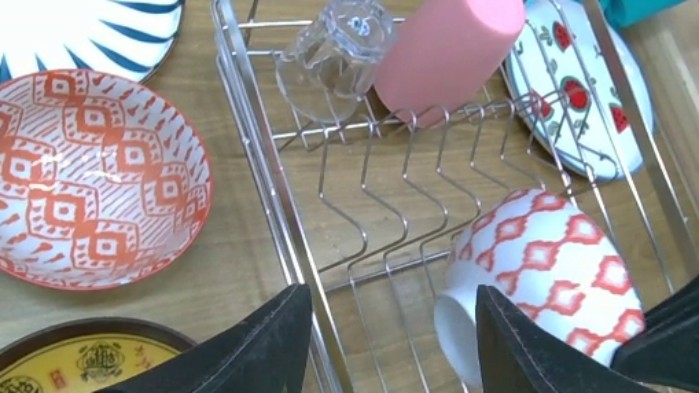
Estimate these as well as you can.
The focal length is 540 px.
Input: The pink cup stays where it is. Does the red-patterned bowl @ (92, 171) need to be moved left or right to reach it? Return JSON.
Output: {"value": "right"}
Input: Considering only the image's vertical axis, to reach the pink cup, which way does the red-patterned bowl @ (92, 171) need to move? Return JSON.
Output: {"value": "up"}
